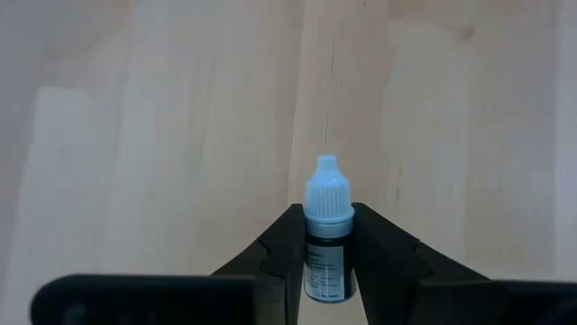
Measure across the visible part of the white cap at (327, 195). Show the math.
True size ≈ 1.4 cm
Endpoints: (307, 199), (350, 192)
Size in pixels = √((350 - 307)² + (199 - 192)²) = 44 px
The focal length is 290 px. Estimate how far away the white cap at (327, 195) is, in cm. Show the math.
Depth = focal length · true size / size in pixels = 290 · 1.4 / 44 = 9.2 cm
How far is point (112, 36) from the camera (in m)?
0.166
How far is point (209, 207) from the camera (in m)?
0.158
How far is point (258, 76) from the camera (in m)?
0.165
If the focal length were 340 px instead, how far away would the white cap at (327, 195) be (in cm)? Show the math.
Depth = focal length · true size / size in pixels = 340 · 1.4 / 44 = 10.8 cm
